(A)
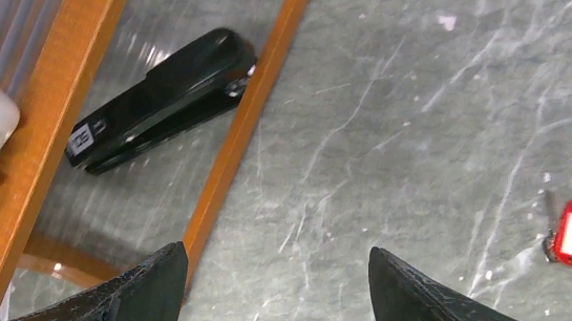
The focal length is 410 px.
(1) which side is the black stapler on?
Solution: Left
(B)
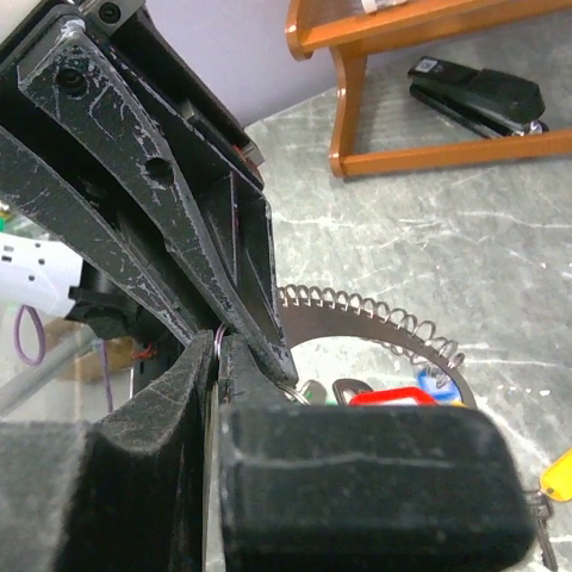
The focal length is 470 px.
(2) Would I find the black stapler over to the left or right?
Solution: Right
